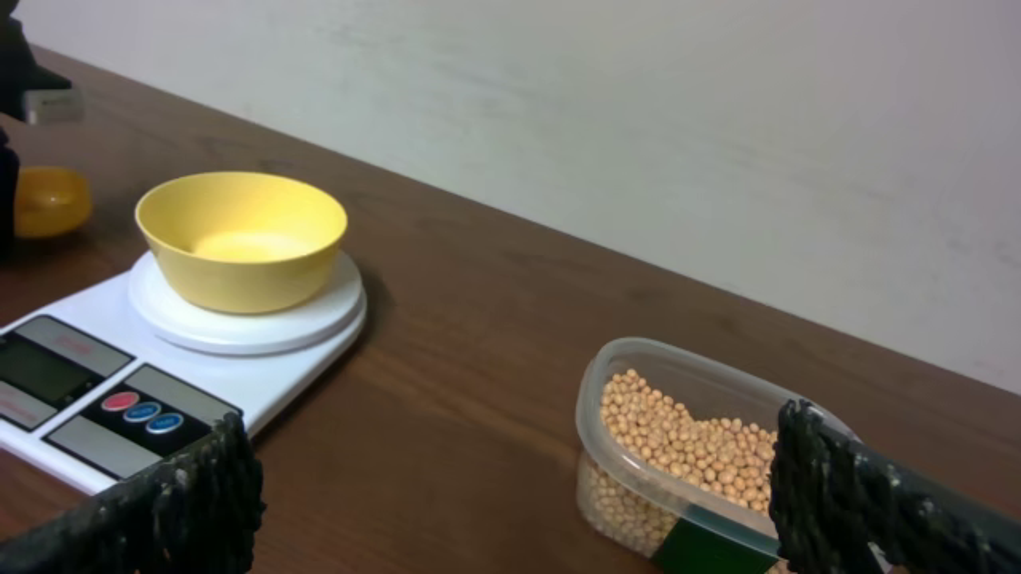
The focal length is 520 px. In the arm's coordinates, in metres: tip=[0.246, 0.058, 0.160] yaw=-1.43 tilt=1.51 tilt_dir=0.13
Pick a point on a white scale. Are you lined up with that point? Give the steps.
White scale: pixel (130, 365)
Going straight down, the gripper lands: below the picture
Gap right in the picture: about -0.181 m
Gap up in the picture: about 0.157 m
Picture right, in the arm's axes = (cos(yaw), sin(yaw)) = (cos(-1.43), sin(-1.43)) = (0.140, -0.990)
Picture up, in the arm's axes = (-sin(yaw), cos(yaw)) = (0.990, 0.140)
Move = gap right * picture right + gap up * picture up = -0.181 * (0.140, -0.990) + 0.157 * (0.990, 0.140) = (0.130, 0.201) m
Goal = tip + move = (0.246, 0.058) + (0.130, 0.201) = (0.376, 0.259) m
Distance to move = sqrt(0.130^2 + 0.201^2) = 0.239 m
Lined up (within 0.02 m)? 0.239 >= 0.02, so no
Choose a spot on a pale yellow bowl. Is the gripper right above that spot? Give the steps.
Pale yellow bowl: pixel (243, 230)
Going straight down, the gripper lands: below the picture
Gap right in the picture: about -0.166 m
Gap up in the picture: about 0.263 m
Picture right, in the arm's axes = (cos(yaw), sin(yaw)) = (cos(-1.43), sin(-1.43)) = (0.140, -0.990)
Picture up, in the arm's axes = (-sin(yaw), cos(yaw)) = (0.990, 0.140)
Move = gap right * picture right + gap up * picture up = -0.166 * (0.140, -0.990) + 0.263 * (0.990, 0.140) = (0.237, 0.201) m
Goal = tip + move = (0.246, 0.058) + (0.237, 0.201) = (0.483, 0.259) m
Distance to move = sqrt(0.237^2 + 0.201^2) = 0.311 m
Lined up (within 0.02 m)? 0.311 >= 0.02, so no
